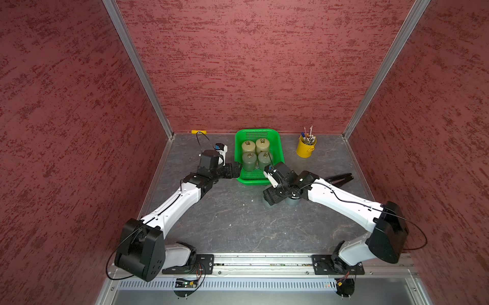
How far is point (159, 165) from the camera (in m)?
1.136
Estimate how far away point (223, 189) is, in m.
0.976
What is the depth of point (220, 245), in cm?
80.6
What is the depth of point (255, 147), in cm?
106.3
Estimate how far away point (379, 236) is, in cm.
42.4
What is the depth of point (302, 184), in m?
0.562
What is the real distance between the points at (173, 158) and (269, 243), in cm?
72.2
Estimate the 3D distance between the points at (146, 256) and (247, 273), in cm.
48.0
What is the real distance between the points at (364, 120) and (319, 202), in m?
0.793
